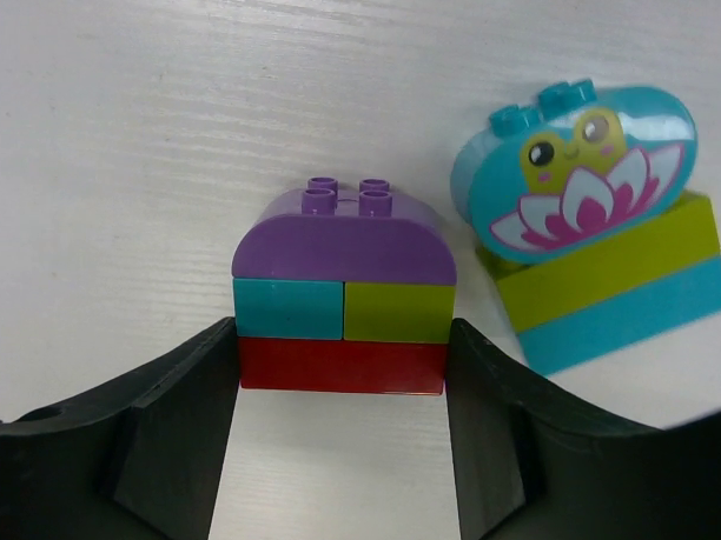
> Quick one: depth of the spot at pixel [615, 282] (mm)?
Around 135mm.
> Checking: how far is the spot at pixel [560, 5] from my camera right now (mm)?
Maybe 138mm.
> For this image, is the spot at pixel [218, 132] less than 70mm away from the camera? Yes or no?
no
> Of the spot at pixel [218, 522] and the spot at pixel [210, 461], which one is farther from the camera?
The spot at pixel [218, 522], it's more distant.
